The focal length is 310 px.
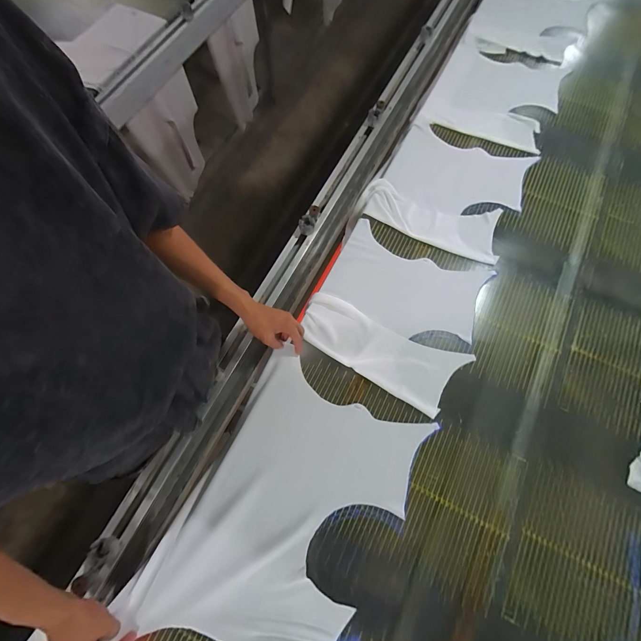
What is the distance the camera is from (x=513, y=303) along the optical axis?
2.438 feet

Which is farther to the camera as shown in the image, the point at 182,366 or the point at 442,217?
the point at 442,217

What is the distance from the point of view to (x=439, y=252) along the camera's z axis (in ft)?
2.559

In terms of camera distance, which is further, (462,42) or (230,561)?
(462,42)

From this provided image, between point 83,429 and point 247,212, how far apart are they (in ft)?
5.682

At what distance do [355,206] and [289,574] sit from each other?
84.3 centimetres

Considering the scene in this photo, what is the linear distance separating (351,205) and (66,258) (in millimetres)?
710

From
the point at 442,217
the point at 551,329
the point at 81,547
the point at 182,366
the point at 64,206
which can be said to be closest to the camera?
the point at 64,206

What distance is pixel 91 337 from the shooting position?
292 millimetres

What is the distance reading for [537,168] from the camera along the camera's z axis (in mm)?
887

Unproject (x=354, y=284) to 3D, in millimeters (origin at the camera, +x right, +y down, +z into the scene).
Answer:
(82, -86, 746)

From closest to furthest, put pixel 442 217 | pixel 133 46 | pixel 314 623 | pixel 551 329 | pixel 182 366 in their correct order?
pixel 182 366 < pixel 314 623 < pixel 551 329 < pixel 442 217 < pixel 133 46

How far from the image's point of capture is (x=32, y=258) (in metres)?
0.224

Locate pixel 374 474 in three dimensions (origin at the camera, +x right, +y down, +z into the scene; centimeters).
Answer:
(10.8, 30.5, 60.9)

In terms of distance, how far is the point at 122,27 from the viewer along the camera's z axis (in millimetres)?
1068

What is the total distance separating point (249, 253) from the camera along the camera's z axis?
6.275 feet

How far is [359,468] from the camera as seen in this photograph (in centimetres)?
61.4

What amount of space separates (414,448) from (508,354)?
12.08 inches

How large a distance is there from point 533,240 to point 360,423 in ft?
2.121

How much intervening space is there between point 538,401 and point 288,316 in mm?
557

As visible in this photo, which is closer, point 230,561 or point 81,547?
point 230,561

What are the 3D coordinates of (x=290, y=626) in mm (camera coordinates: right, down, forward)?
(-51, 524, 521)

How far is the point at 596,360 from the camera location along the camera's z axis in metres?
0.707
